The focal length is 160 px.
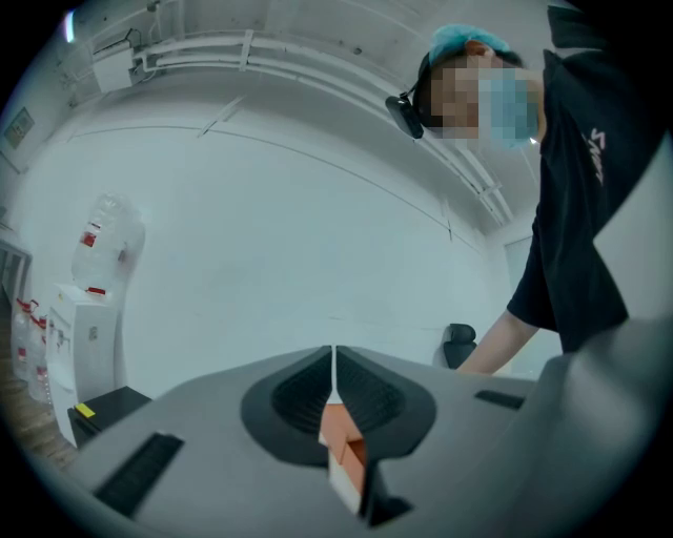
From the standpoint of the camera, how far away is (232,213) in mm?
735

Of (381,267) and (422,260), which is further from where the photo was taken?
(422,260)

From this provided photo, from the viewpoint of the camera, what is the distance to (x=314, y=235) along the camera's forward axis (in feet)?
2.957

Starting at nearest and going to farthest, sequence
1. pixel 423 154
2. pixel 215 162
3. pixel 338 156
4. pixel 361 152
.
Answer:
1. pixel 215 162
2. pixel 338 156
3. pixel 361 152
4. pixel 423 154

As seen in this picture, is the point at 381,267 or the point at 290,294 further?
the point at 381,267

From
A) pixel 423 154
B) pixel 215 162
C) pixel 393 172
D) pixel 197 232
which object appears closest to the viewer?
pixel 197 232

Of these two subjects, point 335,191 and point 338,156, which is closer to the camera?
point 335,191

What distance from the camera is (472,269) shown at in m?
1.663

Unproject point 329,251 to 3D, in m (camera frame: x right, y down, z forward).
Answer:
(-0.042, -0.096, 0.916)

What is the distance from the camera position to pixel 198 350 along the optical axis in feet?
1.729

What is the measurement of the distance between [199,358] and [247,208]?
0.789 meters

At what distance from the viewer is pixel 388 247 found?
1.114 m

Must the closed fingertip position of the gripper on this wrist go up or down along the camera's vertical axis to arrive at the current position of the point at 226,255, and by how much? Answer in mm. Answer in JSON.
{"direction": "up", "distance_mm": 113}

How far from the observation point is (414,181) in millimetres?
1546

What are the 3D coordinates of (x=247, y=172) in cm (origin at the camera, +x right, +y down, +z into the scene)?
(-55.1, -59.0, 81.7)

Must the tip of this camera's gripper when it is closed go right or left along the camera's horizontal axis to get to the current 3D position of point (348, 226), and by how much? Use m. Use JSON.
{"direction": "right", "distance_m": 0.068}

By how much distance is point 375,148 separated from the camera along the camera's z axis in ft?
4.641

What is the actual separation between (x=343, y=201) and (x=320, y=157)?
430mm

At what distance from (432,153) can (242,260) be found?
6.321 ft

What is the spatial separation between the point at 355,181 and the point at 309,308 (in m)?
1.007

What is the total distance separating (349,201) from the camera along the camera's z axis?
1.075 metres

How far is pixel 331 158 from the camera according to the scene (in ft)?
3.677

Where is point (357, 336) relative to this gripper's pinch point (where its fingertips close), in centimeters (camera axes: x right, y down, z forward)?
(10.6, 33.8, 74.4)

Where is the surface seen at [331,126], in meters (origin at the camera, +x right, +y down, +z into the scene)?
(-0.051, -1.387, 1.246)

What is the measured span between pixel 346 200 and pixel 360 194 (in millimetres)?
150

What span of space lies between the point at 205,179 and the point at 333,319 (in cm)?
111.0

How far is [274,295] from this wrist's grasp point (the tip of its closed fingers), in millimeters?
702
